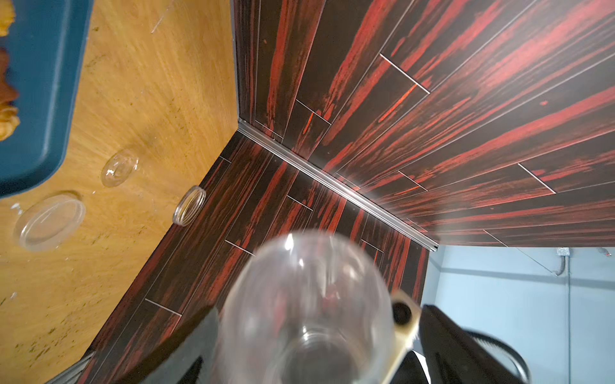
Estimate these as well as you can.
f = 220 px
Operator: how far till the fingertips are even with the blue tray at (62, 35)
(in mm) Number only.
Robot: 156
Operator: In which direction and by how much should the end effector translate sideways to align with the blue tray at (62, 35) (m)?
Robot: left: 0.212
